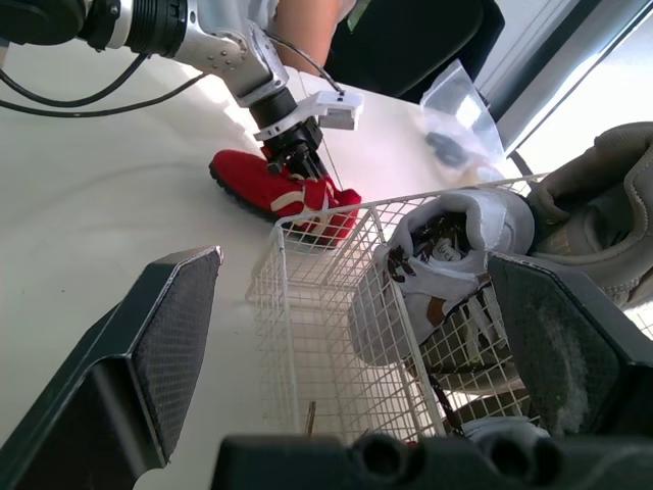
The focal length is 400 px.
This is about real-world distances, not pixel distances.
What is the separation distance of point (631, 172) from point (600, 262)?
0.050 m

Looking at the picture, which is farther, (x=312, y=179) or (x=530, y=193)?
(x=312, y=179)

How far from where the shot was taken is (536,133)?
1.241m

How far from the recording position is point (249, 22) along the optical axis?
356mm

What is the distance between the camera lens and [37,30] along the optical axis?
262 millimetres

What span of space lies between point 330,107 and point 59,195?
26.2cm

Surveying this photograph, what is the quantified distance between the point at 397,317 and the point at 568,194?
131mm

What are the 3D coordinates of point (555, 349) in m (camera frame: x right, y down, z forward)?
(0.042, 0.020, 0.073)

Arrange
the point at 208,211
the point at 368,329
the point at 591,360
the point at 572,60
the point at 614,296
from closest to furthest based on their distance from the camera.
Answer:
1. the point at 591,360
2. the point at 614,296
3. the point at 368,329
4. the point at 208,211
5. the point at 572,60

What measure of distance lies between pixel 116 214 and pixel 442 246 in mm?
293

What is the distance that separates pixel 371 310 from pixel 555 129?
1163mm

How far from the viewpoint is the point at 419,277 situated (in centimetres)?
24.4

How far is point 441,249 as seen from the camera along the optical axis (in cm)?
24.7

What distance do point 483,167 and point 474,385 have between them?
1.538 ft

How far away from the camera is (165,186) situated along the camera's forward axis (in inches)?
16.23

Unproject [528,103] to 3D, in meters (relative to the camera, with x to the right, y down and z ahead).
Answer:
(0.566, -0.388, 1.123)

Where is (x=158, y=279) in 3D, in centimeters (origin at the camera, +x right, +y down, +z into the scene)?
(-3.1, 0.7, 7.3)

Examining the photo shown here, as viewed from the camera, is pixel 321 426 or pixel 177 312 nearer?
pixel 177 312

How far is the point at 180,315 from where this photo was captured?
2.95 inches

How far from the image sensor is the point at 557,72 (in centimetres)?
107.5

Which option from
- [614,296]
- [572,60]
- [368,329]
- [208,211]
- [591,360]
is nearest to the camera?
[591,360]

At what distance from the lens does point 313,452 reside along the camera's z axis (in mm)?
46
